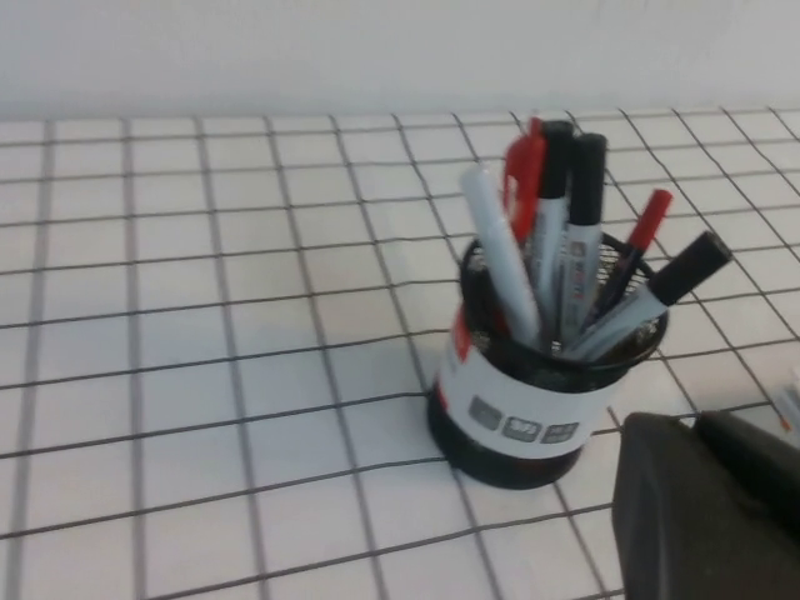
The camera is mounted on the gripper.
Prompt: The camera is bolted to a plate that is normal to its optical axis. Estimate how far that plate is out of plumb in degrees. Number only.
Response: 44

